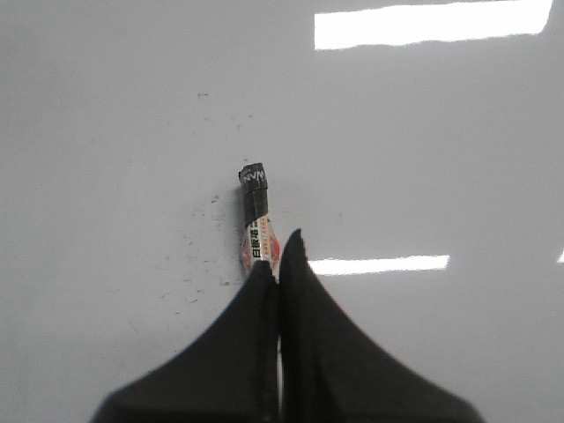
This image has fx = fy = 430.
- marker pixel: [256, 211]
